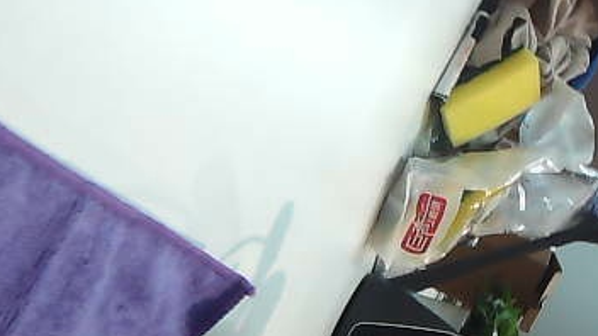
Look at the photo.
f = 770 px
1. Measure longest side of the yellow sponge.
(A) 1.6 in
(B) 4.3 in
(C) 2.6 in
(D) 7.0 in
(B) 4.3 in
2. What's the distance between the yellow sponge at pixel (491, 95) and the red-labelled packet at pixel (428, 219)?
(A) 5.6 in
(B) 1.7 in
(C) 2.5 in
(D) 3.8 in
(A) 5.6 in
